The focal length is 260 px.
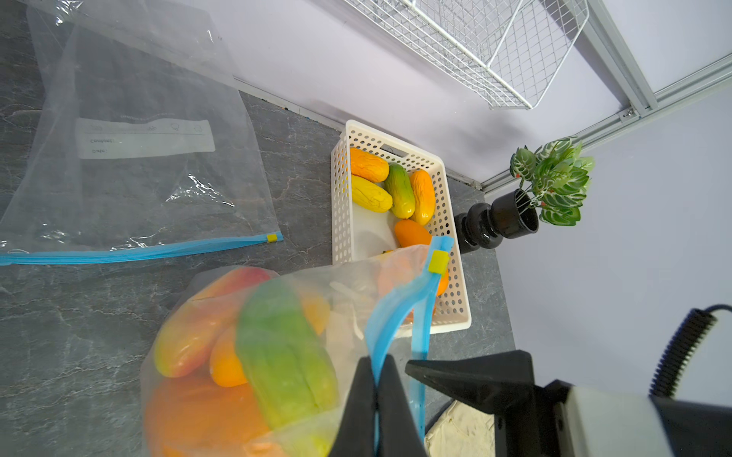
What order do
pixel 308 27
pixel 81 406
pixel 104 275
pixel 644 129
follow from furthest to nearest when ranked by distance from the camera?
pixel 644 129, pixel 308 27, pixel 104 275, pixel 81 406

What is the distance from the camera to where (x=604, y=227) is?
60.8 centimetres

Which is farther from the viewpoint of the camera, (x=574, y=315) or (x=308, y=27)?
(x=574, y=315)

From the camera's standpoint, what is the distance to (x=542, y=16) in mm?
382

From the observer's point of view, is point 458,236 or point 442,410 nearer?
point 442,410

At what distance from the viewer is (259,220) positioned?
1.287 ft

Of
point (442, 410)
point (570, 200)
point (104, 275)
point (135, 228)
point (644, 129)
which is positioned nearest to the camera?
point (104, 275)

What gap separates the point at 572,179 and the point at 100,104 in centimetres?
69.6

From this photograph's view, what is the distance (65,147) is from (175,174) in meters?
0.103

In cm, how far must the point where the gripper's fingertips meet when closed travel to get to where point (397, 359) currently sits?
8.6

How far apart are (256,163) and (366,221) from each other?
0.716 ft

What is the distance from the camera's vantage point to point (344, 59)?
444 mm

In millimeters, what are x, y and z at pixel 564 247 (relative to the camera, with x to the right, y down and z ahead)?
(502, 54, 663)

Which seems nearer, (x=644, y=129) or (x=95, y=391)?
(x=95, y=391)

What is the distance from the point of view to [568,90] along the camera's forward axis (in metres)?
0.538

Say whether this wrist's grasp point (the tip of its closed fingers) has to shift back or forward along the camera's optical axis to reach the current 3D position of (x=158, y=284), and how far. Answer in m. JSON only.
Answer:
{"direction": "forward", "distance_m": 0.210}

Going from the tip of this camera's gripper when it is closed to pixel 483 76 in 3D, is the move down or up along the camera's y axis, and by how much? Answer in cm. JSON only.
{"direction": "up", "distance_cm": 21.3}

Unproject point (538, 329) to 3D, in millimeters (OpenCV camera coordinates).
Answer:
(448, 259, 680)

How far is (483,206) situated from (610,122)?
0.368 metres

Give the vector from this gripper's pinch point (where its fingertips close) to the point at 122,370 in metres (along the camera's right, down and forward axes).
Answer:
(-0.258, 0.092, 0.173)

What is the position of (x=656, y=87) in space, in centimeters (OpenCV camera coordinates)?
(60.3, -27.2, 53.7)

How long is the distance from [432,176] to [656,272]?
49.4 centimetres

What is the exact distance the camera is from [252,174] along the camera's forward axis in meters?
0.398

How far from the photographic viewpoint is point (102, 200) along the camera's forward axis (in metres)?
0.296

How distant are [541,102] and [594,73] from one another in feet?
0.300

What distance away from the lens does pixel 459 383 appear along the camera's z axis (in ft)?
0.551

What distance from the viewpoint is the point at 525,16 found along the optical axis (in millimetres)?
379
